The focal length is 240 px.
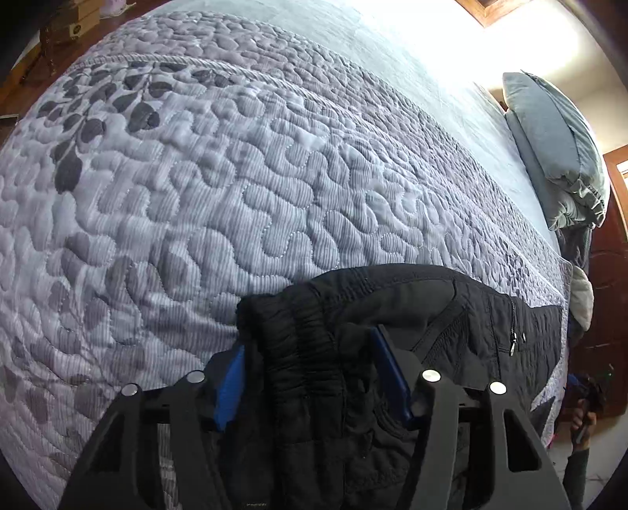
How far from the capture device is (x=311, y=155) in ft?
0.51

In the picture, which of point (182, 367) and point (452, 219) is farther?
point (452, 219)

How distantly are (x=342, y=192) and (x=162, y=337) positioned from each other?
0.459ft

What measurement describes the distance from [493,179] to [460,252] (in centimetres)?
32.1

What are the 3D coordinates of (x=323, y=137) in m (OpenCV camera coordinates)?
(0.007, -0.098, 0.164)

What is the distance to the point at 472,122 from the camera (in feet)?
1.44

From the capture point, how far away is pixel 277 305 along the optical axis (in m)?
0.11

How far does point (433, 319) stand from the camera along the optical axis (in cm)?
15.8

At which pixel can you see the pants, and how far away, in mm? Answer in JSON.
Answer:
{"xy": [314, 353], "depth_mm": 111}

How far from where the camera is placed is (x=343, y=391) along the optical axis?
0.362 ft

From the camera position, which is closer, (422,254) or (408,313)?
(408,313)

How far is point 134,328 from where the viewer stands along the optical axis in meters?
0.09

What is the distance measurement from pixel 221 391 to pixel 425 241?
18.3cm

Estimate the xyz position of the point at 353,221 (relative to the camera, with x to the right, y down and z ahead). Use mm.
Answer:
(26, -30, 157)

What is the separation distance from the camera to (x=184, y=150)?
11.4cm

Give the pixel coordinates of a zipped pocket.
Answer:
[512,330]

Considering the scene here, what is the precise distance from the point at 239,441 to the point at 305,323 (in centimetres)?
7.0

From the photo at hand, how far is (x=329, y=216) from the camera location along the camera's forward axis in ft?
0.49

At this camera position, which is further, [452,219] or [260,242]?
[452,219]
